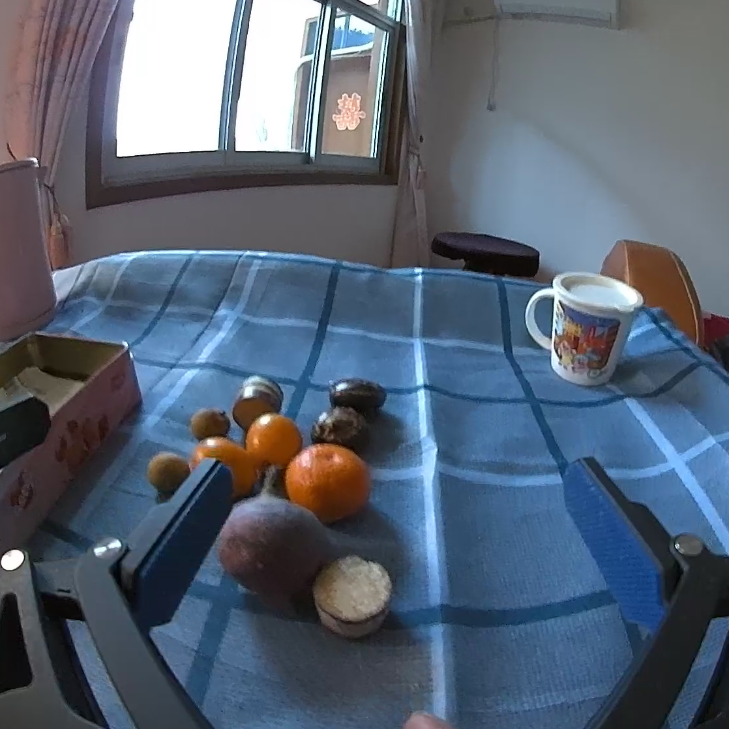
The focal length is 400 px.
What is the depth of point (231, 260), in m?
0.486
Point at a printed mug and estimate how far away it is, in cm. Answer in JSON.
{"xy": [595, 308], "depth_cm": 34.1}
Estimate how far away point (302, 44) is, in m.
1.509
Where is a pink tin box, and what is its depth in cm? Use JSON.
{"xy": [88, 387], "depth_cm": 21.4}
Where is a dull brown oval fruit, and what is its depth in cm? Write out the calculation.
Position in the image: (342, 425)
Edge pixels: (315, 422), (367, 431)
Apparent span = √((367 − 315)² + (431 − 422)²) = 53 px
True span ≈ 3.6 cm
Depth = focal length × true span / apparent span = 400 × 3.6 / 53 = 27.2 cm
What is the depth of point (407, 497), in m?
0.230
